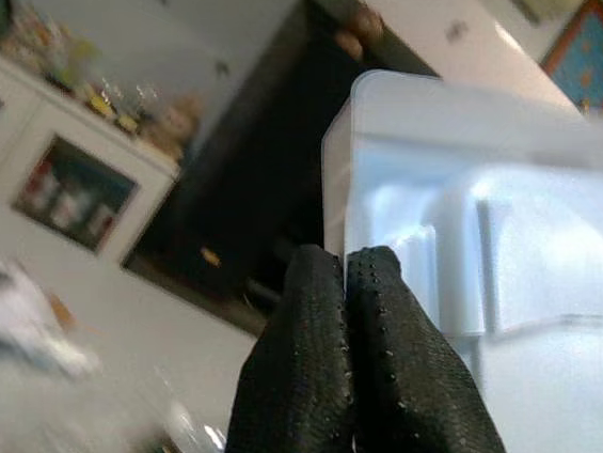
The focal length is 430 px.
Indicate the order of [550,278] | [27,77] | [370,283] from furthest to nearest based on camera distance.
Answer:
1. [27,77]
2. [550,278]
3. [370,283]

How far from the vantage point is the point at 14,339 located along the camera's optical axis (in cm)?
42.1

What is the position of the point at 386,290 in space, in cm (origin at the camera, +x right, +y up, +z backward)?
(1.4, -1.1, -7.3)

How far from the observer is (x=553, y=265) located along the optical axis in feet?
0.363

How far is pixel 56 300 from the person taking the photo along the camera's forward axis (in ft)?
1.778

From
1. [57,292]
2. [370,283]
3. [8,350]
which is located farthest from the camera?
[57,292]

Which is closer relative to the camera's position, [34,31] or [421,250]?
[421,250]

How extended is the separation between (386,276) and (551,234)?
0.213 feet

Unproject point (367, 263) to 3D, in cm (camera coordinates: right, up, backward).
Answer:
(1.3, -0.7, -8.2)

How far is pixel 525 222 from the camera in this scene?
0.375 ft

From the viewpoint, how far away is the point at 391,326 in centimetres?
6.6

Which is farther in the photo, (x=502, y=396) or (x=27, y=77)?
(x=27, y=77)

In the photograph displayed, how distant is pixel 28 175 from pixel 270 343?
1202 millimetres

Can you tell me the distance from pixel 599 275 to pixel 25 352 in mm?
490

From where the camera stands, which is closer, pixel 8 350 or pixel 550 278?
pixel 550 278

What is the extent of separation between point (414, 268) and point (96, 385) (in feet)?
1.518

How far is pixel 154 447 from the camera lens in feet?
1.230

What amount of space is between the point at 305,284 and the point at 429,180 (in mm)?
62

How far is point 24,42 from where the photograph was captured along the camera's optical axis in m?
1.177

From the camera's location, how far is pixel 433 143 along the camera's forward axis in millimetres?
122

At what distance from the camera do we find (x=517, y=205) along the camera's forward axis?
0.116m

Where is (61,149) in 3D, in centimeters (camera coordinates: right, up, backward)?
(-59.1, 19.0, -106.6)
